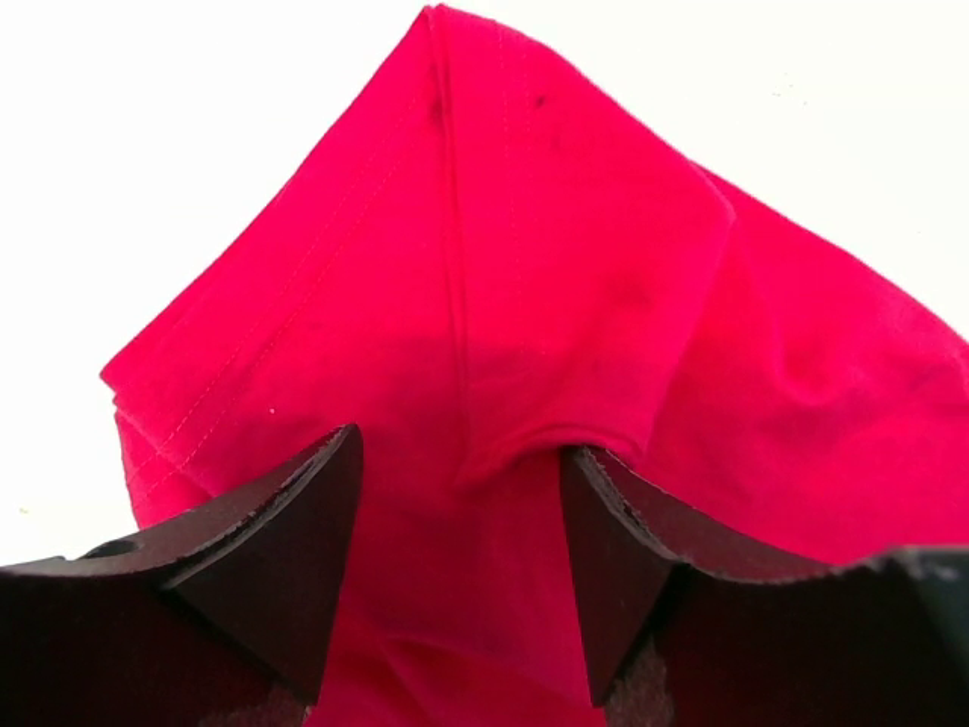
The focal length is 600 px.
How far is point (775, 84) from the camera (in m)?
0.184
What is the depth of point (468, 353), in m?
0.164
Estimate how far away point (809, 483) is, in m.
0.171
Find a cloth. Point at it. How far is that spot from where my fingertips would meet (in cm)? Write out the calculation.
Where the fingertips would meet: pixel (461, 439), depth ~ 14.9 cm
Cloth: pixel (492, 279), depth ~ 16.8 cm
Forward = object depth - fingertip depth = 16.8 - 14.9 = 1.9 cm
Right of the fingertips ~ 0.8 cm
Down from the fingertips ~ -4.3 cm
Total distance = sqrt(forward**2 + right**2 + down**2) = sqrt(1.9**2 + 0.8**2 + (-4.3)**2) = 4.8 cm
